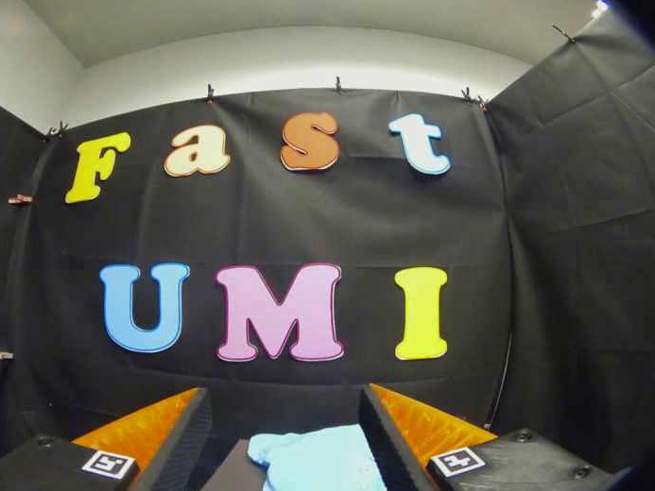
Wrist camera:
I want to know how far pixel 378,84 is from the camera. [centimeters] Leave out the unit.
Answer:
115.4
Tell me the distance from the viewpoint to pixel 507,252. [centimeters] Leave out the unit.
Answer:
90.3
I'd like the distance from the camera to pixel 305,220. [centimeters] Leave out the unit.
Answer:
89.2
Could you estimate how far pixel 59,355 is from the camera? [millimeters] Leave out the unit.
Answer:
687
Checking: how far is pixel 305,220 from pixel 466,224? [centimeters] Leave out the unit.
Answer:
50.9
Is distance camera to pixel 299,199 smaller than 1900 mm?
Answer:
Yes.
